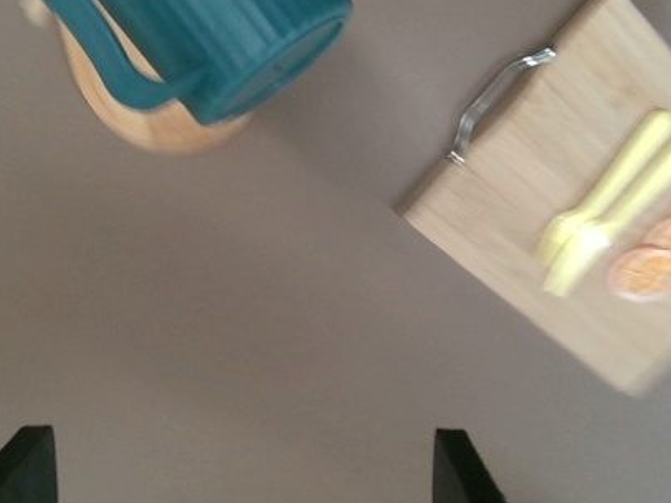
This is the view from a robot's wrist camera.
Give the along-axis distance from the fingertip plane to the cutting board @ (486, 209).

38 centimetres

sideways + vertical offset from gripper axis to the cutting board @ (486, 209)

right 18 centimetres and up 4 centimetres

